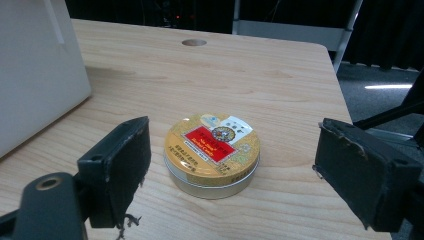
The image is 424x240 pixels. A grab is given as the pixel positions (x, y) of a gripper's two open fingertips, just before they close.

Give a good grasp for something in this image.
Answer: [[154, 155], [269, 159]]

